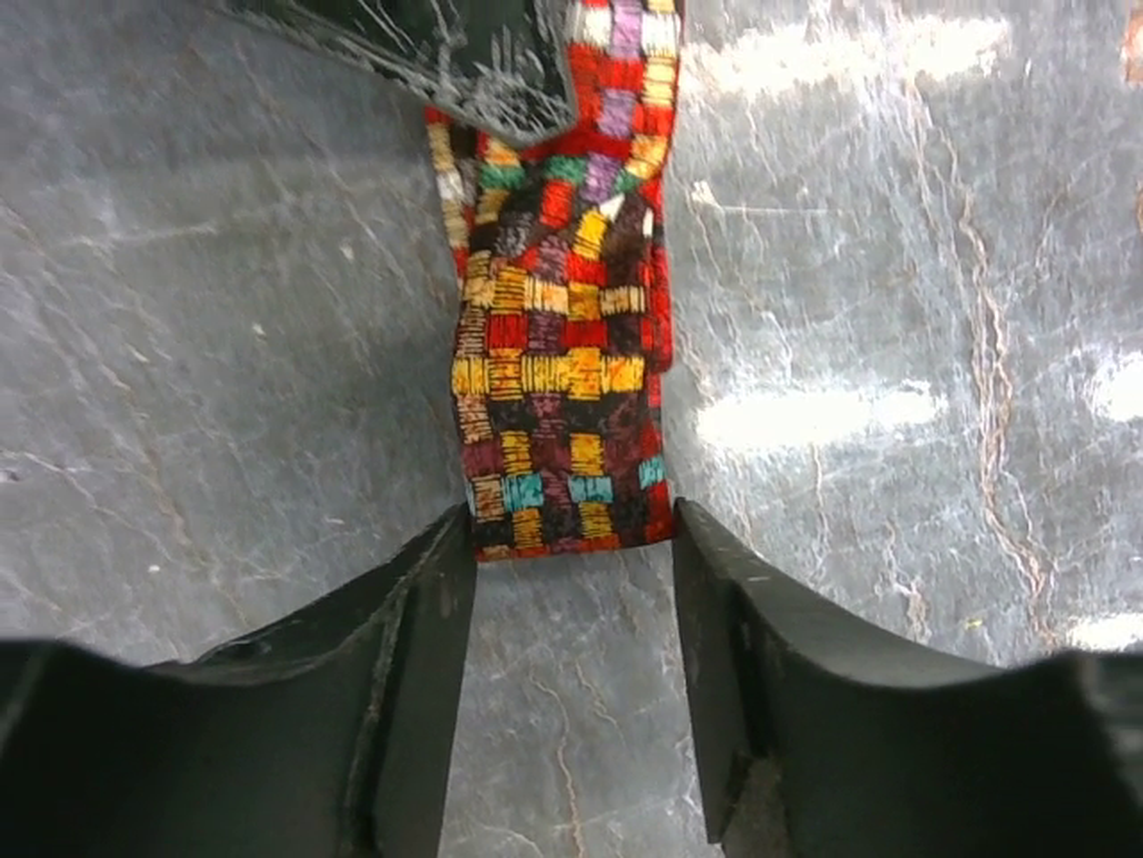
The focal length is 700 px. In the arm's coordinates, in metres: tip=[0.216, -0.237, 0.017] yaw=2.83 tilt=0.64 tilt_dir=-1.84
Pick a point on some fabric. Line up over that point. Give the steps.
Fabric: at (554, 224)
Spot straight below the gripper: (574, 519)
Offset right in the picture ≈ -0.001 m
Offset up in the picture ≈ 0.059 m
Picture right, in the arm's axes = (cos(yaw), sin(yaw)) = (cos(2.83), sin(2.83)) = (-0.952, 0.307)
Picture up, in the arm's axes = (-sin(yaw), cos(yaw)) = (-0.307, -0.952)
Move = offset right × picture right + offset up × picture up = -0.001 × (-0.952, 0.307) + 0.059 × (-0.307, -0.952) = (-0.017, -0.056) m
New position = tip + move = (0.216, -0.237) + (-0.017, -0.056) = (0.199, -0.293) m
Length of the move = √((-0.017)² + (-0.056)²) = 0.059 m
Already lined up (within 0.02 m)? 0.059 ≥ 0.02, so no
